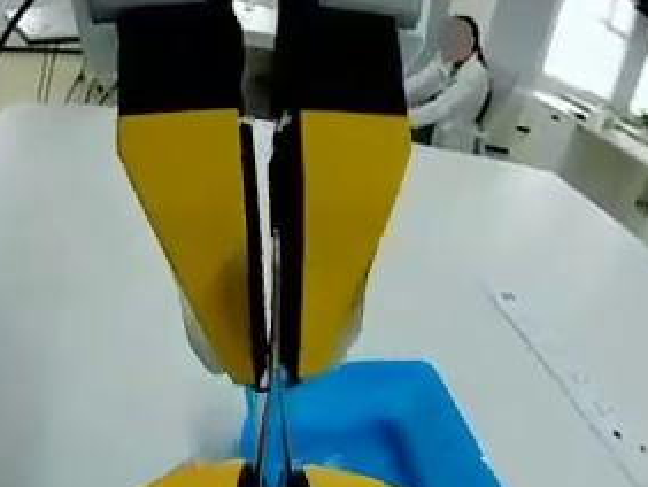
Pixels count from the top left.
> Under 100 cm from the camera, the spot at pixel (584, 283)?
Yep.
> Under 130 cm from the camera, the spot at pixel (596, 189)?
Nope.
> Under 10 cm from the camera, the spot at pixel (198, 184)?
Yep.
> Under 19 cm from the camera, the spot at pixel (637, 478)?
Nope.
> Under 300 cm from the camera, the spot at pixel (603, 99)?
Nope.
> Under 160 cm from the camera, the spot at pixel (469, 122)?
Nope.
